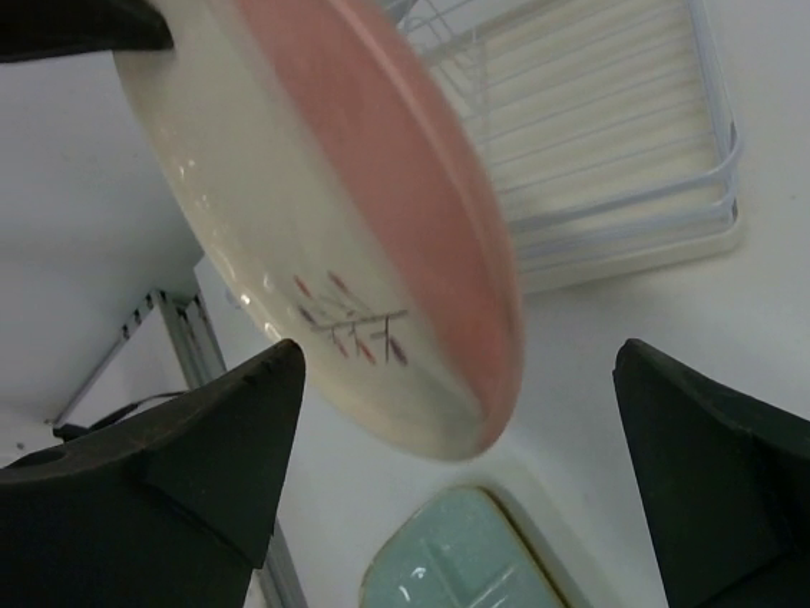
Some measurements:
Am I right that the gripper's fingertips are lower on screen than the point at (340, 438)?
no
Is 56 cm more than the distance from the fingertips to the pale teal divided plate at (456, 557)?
yes
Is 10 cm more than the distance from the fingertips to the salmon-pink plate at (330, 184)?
yes
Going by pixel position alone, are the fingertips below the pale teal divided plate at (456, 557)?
no
